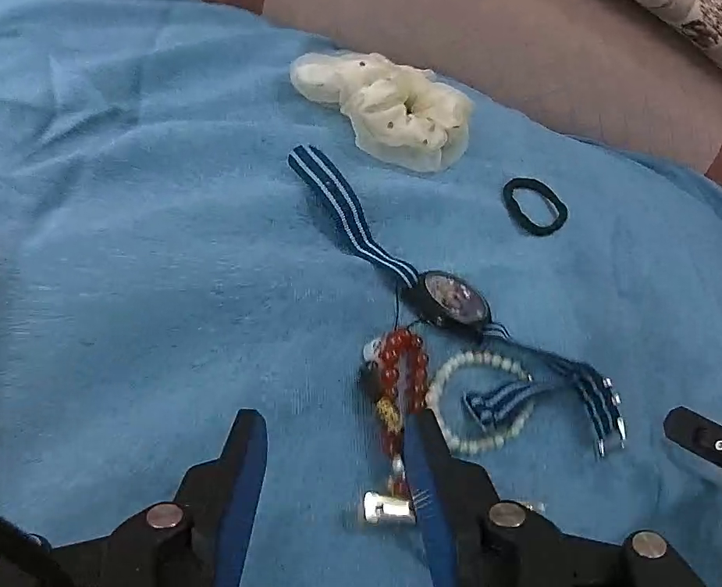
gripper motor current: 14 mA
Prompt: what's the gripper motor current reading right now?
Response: 14 mA

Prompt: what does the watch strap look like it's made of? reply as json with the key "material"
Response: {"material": "woven fabric"}

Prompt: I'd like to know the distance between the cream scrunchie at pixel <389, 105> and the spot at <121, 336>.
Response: 21.1 centimetres

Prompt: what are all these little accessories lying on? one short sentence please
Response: they're lying on a light blue cloth.

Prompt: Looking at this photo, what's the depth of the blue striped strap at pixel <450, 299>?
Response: 23.1 centimetres

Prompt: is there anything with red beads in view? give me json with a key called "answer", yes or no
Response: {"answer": "yes"}

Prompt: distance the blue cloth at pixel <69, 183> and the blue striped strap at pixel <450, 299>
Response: 19.7 centimetres

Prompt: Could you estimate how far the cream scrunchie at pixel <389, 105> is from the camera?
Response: 28.6 centimetres

